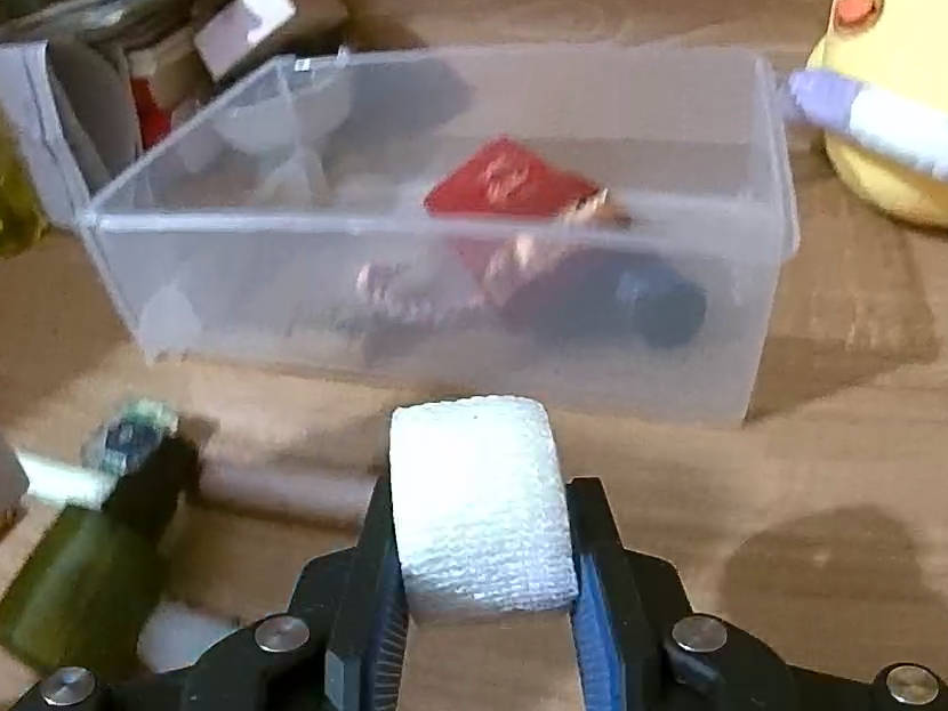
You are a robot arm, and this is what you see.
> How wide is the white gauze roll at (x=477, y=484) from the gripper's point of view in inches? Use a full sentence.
In reality, the white gauze roll at (x=477, y=484) is 1.0 in wide.
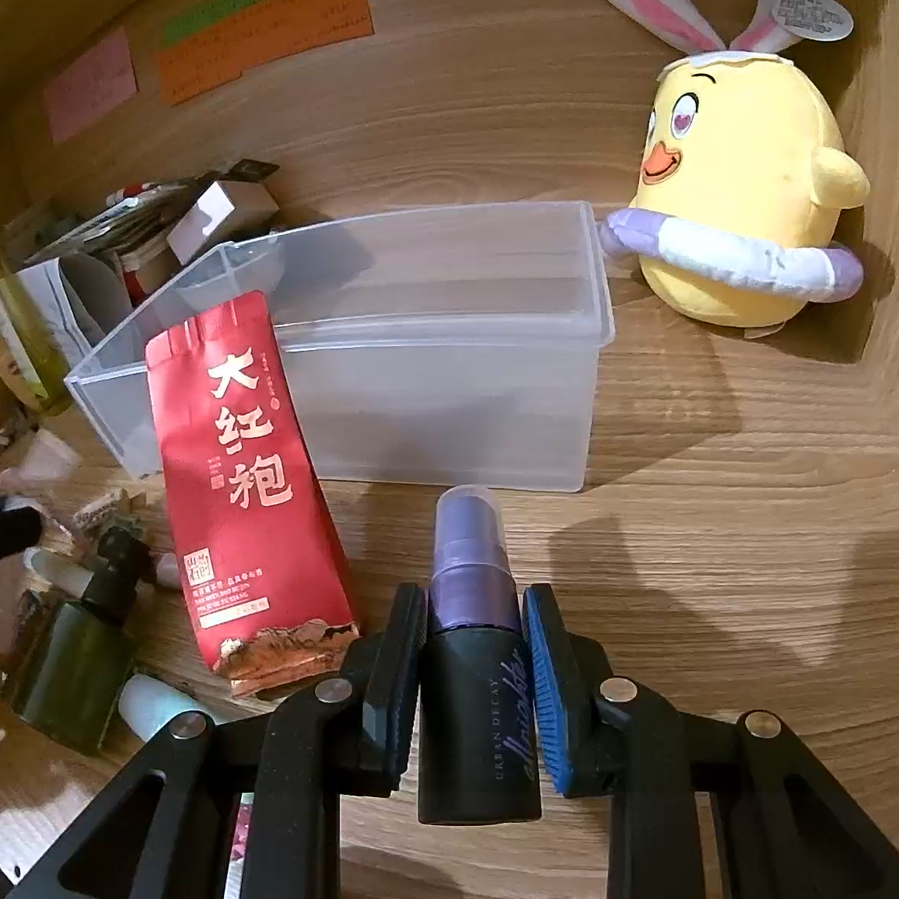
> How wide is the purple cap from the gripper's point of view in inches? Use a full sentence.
In reality, the purple cap is 0.7 in wide.
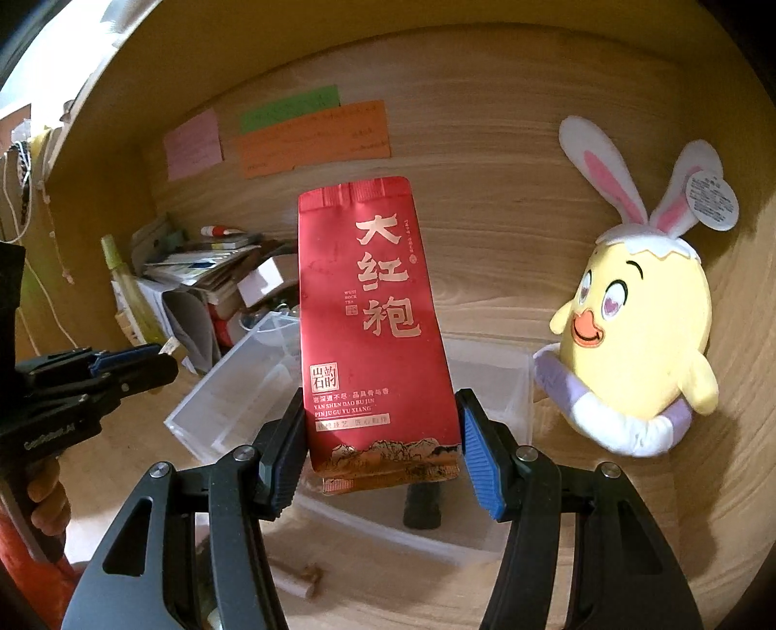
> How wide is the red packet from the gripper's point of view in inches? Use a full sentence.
In reality, the red packet is 2.1 in wide.
